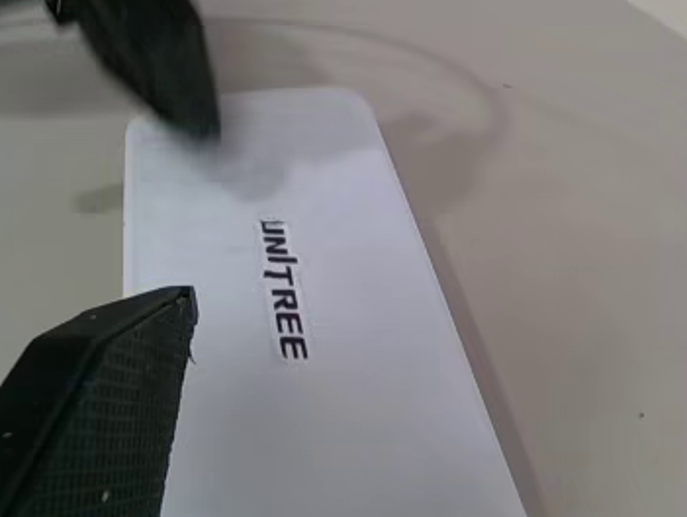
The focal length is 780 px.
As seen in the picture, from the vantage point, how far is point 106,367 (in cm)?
7.6

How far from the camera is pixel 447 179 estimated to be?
0.270m

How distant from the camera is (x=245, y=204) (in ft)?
0.774

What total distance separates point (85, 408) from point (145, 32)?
17.9 centimetres

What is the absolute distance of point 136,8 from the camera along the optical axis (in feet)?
0.753

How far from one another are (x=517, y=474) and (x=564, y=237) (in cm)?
9.2

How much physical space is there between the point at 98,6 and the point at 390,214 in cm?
10.4

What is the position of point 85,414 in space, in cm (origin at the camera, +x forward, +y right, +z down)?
(7.1, -2.3, 1.4)

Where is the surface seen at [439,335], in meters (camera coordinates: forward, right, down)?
(0.206, 0.026, 0.021)

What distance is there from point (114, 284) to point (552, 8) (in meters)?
0.254

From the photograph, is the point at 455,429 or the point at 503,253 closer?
the point at 455,429

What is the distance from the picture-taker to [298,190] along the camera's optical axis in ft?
0.795

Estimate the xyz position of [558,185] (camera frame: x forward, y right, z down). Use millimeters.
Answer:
(272, 77, -26)

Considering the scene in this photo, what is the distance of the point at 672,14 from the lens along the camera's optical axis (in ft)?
1.209

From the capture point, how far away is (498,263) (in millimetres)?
240

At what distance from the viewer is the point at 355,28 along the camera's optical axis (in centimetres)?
35.0

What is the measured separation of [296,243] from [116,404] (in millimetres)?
149

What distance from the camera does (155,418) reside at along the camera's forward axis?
90 mm

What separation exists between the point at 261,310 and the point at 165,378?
4.48 inches
